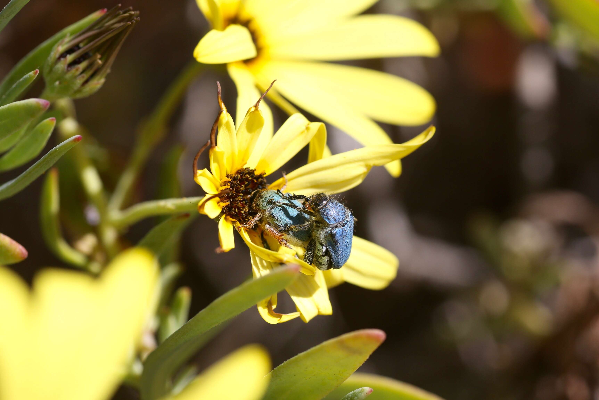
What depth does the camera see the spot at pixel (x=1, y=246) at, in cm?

9.0

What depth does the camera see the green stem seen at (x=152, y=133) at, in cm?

12.0

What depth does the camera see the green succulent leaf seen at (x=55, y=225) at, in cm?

11.1

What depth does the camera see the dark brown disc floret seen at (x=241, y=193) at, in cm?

10.0

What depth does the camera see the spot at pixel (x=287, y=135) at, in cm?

9.9

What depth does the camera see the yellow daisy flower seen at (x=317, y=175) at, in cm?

10.1

